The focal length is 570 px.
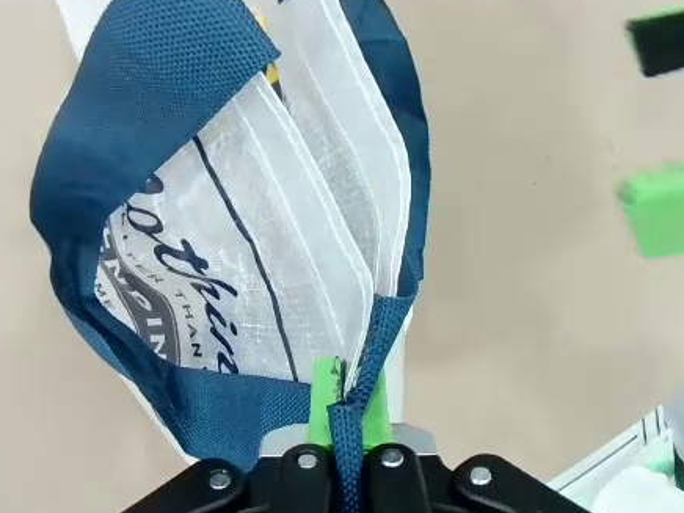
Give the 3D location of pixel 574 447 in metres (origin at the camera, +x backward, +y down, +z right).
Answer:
(-0.496, 0.184, 0.224)

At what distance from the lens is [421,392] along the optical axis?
440 millimetres

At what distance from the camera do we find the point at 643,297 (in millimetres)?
506

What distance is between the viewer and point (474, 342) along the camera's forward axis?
1.481ft

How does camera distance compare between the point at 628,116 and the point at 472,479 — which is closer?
the point at 472,479

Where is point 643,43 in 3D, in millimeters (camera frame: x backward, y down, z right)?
(-159, -70, 98)

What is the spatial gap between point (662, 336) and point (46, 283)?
56.2cm

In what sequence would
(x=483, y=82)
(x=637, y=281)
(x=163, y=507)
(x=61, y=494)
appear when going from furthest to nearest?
(x=637, y=281) → (x=483, y=82) → (x=61, y=494) → (x=163, y=507)

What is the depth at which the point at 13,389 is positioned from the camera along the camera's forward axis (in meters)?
0.349

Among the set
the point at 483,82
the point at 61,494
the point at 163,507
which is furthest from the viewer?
the point at 483,82

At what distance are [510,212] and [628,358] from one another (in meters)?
0.205

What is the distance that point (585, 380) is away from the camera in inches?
19.33

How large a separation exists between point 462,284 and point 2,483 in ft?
1.281

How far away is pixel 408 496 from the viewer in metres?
0.095

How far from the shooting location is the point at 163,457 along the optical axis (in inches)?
15.12

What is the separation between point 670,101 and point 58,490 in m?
0.657

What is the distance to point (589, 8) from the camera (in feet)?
1.528

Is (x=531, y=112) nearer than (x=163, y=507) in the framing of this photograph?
No

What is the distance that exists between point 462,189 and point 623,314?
8.49 inches

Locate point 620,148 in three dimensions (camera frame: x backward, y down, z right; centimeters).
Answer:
(-48.5, -10.3, 26.1)

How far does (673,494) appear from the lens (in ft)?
2.059

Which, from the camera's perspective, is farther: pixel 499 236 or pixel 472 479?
pixel 499 236

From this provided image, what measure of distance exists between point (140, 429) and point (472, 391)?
0.265 m
